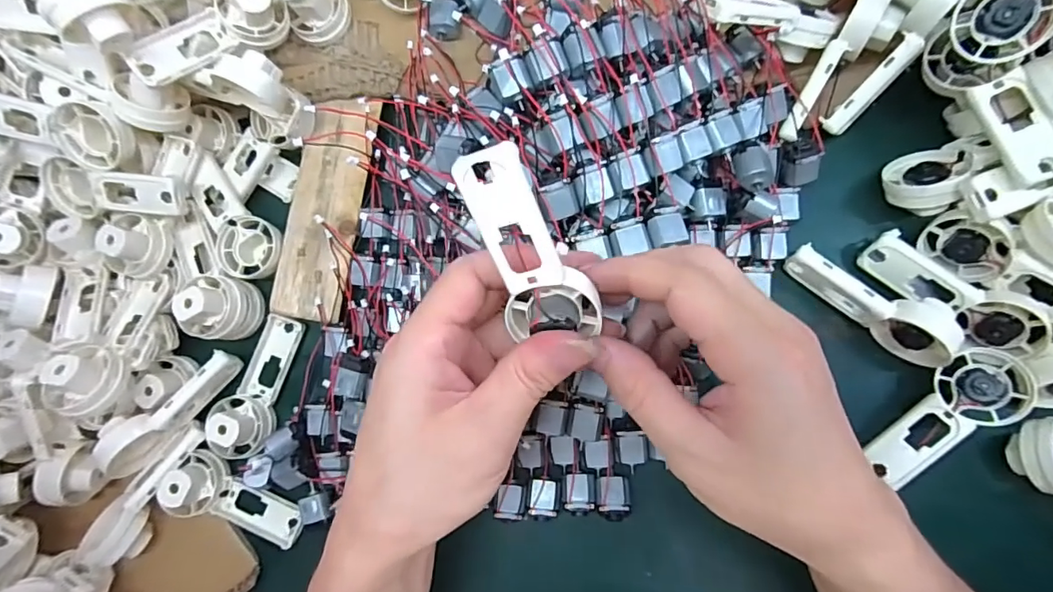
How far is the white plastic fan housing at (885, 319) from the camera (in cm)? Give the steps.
Endpoints: (783, 268), (961, 347)
Real size ≈ 10.8 cm
Size in pixels = √((961 - 783)² + (347 - 268)²) = 195 px
Focal length ≈ 500 px
Depth = focal length · real size / size in pixels = 500 · 10.8 / 195 = 27.7 cm
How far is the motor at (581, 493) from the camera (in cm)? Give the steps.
Endpoints: (573, 467), (573, 513)
Real size ≈ 2.7 cm
Size in pixels = 513 - 467 = 46 px
Depth = focal length · real size / size in pixels = 500 · 2.7 / 46 = 29.3 cm
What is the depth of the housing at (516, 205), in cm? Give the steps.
Endpoints: (499, 142), (567, 330)
Real size ≈ 7.6 cm
Size in pixels = √((567 - 499)² + (330 - 142)²) = 200 px
Depth = focal length · real size / size in pixels = 500 · 7.6 / 200 = 19.0 cm
